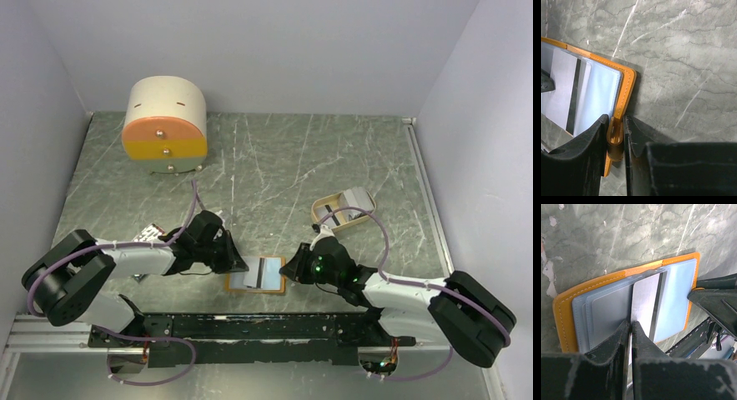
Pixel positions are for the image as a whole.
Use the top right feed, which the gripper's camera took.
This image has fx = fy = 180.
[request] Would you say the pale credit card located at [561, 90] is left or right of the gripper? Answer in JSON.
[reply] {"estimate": "left"}
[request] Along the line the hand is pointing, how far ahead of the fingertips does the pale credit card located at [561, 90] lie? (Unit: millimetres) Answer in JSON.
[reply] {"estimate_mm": 52}
